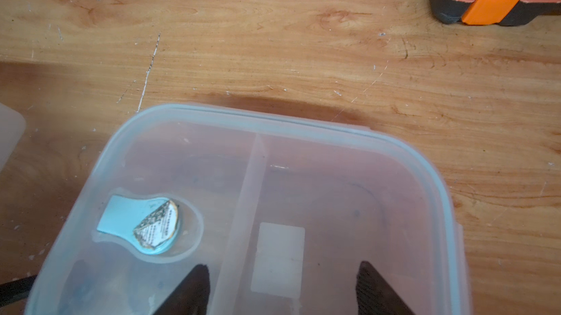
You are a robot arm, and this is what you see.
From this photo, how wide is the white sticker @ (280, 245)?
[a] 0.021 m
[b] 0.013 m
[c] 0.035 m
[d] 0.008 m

[c]

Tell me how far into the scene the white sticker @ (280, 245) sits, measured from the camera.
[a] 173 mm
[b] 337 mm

[a]

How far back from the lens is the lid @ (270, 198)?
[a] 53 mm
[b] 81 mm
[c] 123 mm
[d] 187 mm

[d]

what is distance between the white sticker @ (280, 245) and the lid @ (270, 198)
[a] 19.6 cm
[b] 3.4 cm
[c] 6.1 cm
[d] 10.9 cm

[b]

